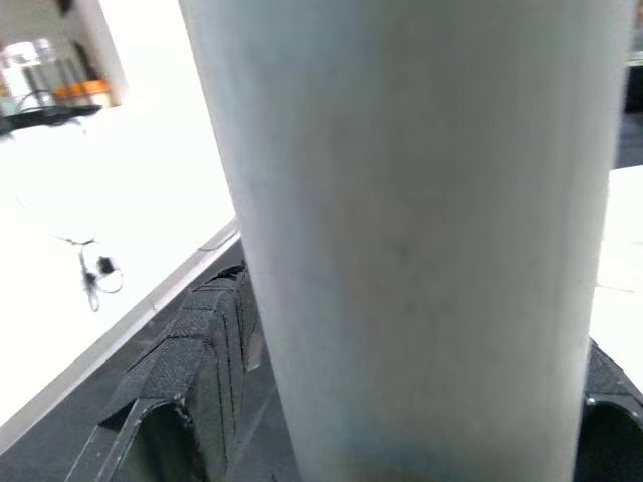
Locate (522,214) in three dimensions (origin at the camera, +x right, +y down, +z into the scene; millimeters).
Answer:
(20, -2, 40)

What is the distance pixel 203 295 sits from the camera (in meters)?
0.079

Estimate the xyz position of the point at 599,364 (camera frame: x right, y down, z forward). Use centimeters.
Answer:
(4.6, 2.1, 6.7)

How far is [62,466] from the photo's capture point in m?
0.231

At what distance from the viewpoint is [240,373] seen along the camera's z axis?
0.079 metres

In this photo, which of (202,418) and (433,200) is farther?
(202,418)

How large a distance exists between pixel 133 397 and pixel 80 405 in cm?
26.6

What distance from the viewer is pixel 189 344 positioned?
6.7 centimetres

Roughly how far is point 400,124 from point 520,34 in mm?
12

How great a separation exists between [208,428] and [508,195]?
0.057 meters

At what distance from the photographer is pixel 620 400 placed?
6.0cm

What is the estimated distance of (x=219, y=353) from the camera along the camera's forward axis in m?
0.071

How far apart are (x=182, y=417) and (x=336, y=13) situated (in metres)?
0.057

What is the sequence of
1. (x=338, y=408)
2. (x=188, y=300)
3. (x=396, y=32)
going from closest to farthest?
(x=396, y=32), (x=338, y=408), (x=188, y=300)

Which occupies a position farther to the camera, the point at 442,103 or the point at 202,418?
the point at 202,418

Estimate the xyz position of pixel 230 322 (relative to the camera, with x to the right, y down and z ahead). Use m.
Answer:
(-0.017, 0.016, 0.076)

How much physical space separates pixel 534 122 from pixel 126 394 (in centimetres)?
6.5

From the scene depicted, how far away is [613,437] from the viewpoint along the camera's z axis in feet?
0.198

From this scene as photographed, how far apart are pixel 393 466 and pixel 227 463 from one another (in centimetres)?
3.1

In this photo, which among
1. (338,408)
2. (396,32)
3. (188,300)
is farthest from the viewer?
(188,300)

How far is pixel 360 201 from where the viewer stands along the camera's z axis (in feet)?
0.129

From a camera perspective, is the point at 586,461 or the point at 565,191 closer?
the point at 565,191

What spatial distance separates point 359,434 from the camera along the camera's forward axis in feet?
0.177
